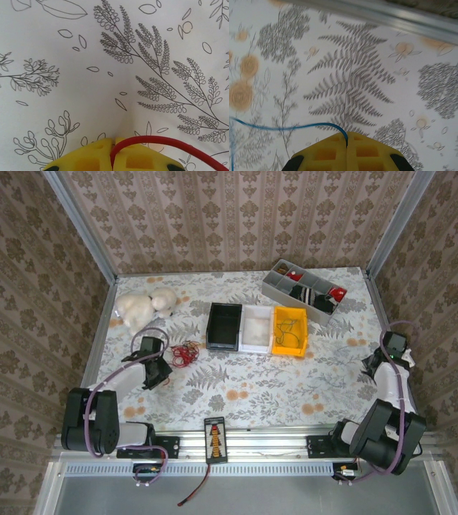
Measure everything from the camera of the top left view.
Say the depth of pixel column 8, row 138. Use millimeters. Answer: 84 mm
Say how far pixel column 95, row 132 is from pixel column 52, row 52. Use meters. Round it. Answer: 0.05 m
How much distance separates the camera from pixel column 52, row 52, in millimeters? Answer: 80 mm
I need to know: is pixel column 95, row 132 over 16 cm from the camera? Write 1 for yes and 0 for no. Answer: 0
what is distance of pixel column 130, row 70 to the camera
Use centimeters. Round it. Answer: 9 cm
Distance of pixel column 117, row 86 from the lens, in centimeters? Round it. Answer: 9 cm
